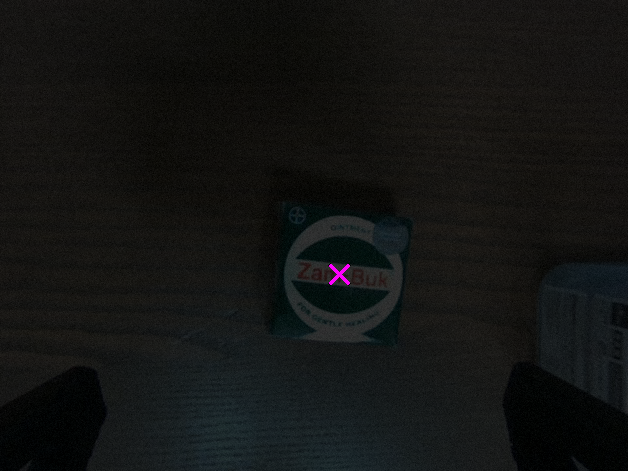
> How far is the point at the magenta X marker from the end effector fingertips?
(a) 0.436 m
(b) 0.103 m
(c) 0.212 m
(b) 0.103 m
